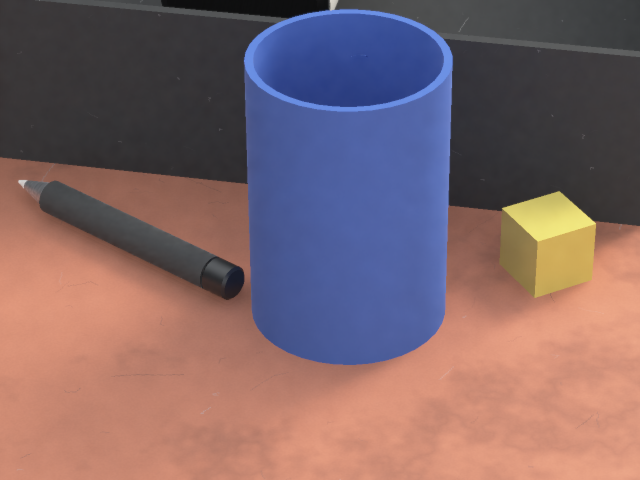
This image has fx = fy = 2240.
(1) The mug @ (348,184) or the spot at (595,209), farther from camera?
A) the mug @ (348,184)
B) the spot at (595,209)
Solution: B
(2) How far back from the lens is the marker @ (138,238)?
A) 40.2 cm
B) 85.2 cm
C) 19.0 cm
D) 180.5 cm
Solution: B
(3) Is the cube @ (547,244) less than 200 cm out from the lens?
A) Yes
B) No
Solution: A
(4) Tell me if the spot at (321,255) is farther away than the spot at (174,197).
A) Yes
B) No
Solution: B
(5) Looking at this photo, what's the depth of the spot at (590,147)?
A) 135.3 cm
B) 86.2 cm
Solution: B
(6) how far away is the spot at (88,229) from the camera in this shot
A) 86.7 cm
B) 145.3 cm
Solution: A
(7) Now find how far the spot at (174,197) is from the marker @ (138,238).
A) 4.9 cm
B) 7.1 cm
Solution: A
